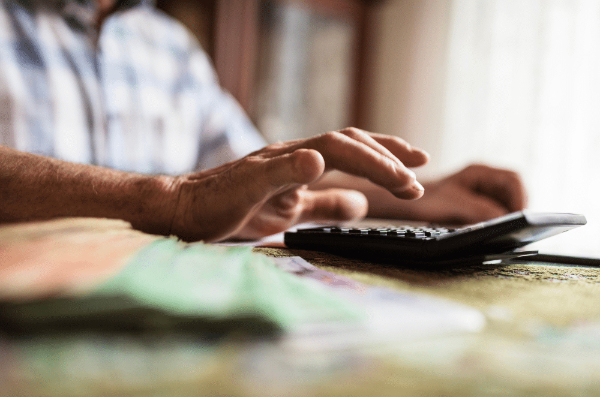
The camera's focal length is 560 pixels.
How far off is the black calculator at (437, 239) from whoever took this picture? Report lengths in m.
0.317
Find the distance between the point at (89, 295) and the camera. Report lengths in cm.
20.7
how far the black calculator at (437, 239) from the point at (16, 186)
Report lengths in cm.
29.3
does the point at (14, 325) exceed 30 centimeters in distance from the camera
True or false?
False.
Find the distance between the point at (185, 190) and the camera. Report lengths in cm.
42.8
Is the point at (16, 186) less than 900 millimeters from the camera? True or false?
True.
